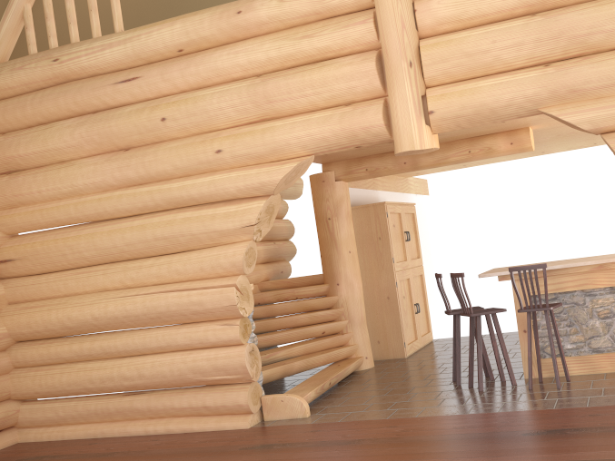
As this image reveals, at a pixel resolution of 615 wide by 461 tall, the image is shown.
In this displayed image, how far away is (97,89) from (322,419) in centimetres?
443

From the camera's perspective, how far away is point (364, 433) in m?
7.48

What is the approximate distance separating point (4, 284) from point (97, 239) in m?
1.52

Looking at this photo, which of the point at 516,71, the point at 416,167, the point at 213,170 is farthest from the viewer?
the point at 416,167

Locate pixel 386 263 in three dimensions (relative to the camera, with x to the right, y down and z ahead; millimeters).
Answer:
(1207, 507, 12242)

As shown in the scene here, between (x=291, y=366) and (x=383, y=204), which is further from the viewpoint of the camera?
(x=383, y=204)

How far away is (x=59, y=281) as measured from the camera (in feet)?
31.2

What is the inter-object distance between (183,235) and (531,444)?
4383 mm

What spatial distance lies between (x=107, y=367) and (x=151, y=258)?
4.41 ft

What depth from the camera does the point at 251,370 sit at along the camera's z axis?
28.0ft

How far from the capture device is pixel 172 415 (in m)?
8.91

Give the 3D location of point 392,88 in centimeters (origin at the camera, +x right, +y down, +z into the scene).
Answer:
(82, -137, 780)

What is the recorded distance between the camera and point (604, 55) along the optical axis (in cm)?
721

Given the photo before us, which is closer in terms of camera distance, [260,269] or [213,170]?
[213,170]

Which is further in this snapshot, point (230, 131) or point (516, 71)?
point (230, 131)

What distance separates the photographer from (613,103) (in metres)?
7.15

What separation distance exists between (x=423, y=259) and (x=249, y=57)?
881cm

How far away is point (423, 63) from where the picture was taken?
7.76m

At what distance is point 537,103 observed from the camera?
7.41m

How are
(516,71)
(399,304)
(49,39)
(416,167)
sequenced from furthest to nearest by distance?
(399,304) > (416,167) > (49,39) > (516,71)

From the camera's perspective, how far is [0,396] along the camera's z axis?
950 centimetres

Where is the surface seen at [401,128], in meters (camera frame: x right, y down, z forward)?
(0.91, -0.98, 7.75)

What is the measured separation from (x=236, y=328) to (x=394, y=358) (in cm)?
430
